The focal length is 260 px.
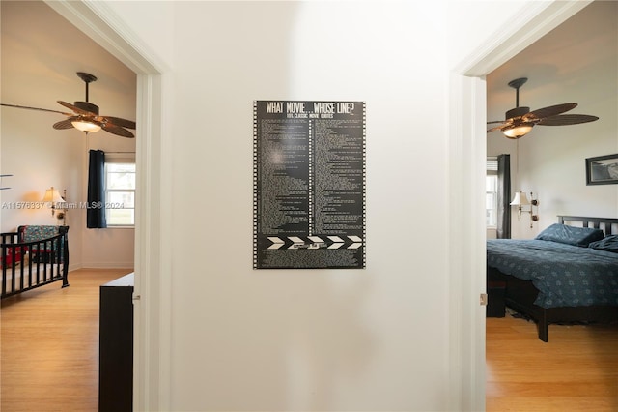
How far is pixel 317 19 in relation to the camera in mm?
1410

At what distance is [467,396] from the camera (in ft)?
4.33

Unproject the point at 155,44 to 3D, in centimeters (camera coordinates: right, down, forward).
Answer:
(-74, -78, 126)

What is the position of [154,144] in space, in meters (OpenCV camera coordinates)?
(-0.78, -0.31, 1.32)

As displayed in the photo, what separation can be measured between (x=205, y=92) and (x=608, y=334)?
436 cm

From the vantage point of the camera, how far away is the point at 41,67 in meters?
3.03

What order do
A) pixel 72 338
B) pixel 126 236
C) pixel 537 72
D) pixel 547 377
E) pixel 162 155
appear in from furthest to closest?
pixel 126 236, pixel 537 72, pixel 72 338, pixel 547 377, pixel 162 155

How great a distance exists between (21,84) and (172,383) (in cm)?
444

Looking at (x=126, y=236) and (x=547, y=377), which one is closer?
(x=547, y=377)

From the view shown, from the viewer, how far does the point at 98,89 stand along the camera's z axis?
3672 millimetres

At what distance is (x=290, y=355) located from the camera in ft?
4.63

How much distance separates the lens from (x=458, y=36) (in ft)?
4.32

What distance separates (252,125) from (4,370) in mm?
2809

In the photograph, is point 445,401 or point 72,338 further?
point 72,338

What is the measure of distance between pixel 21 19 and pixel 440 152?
143 inches

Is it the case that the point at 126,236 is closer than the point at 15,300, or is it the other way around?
the point at 15,300

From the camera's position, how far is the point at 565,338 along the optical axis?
261 centimetres

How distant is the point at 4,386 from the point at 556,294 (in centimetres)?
465

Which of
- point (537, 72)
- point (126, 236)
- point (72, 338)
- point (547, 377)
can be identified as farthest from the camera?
point (126, 236)

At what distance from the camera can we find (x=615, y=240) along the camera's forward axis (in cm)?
321

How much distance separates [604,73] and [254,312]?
500cm

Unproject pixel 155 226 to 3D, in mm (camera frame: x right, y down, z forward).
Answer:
(-778, 106, 1316)

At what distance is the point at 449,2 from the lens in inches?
54.6
